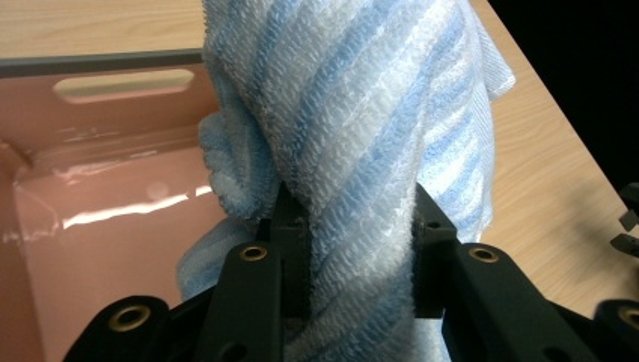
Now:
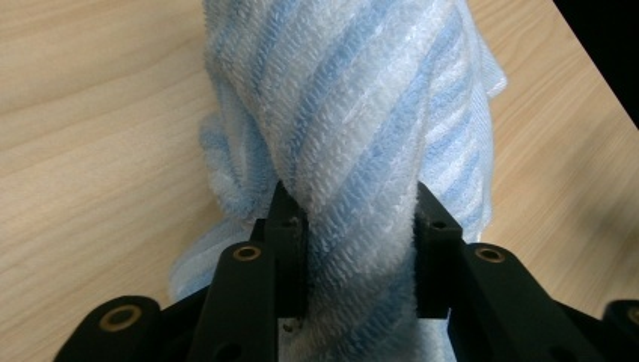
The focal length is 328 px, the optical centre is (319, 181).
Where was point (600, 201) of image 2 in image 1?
[589, 219]
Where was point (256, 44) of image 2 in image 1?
moved
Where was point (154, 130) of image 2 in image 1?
hidden
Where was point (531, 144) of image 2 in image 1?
[547, 177]
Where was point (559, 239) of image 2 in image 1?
[563, 229]
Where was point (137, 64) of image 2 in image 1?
hidden
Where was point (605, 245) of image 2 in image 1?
[591, 242]
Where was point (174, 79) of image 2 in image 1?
hidden
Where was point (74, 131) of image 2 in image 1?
hidden
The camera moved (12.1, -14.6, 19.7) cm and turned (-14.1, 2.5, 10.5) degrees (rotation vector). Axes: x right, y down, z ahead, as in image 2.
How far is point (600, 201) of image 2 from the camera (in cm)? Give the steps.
Match in image 1: (589, 219)
Lens distortion: small
Without the rotation = (589, 219) rotated by (14.1, -2.5, -10.5) degrees = (566, 90)
Parallax in y = 90 - 201 = -111 px
Pixels from centre = 90 - 181 = -91 px
Depth = (focal length * move down - pixels from centre * move ahead) / parallax = (328 * (-14.6) - (-91) * 19.7) / (-111) = (-4788.8 - (-1792.7)) / (-111) = -2996.1 / (-111) = 27.0 cm
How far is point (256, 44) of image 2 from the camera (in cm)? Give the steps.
Match in image 1: it moved, so can't triangulate
Estimated depth ≈ 8.4 cm
